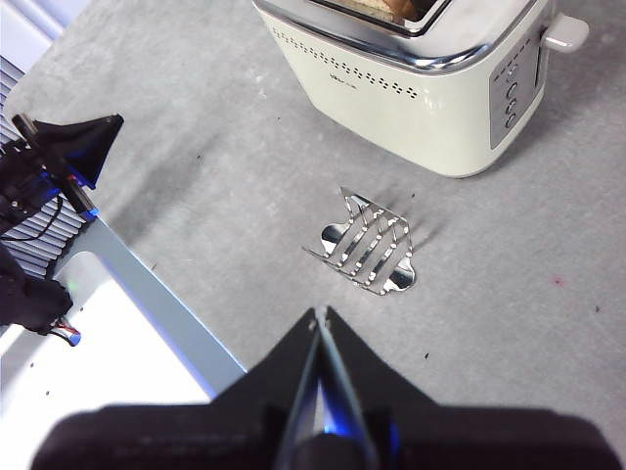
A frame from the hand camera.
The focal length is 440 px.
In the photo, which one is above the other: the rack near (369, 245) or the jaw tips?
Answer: The rack near (369, 245).
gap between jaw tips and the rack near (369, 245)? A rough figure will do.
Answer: 346 mm.
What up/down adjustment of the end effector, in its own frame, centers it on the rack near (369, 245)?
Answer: Down 108 mm.
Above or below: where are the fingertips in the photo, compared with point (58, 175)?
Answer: Below.
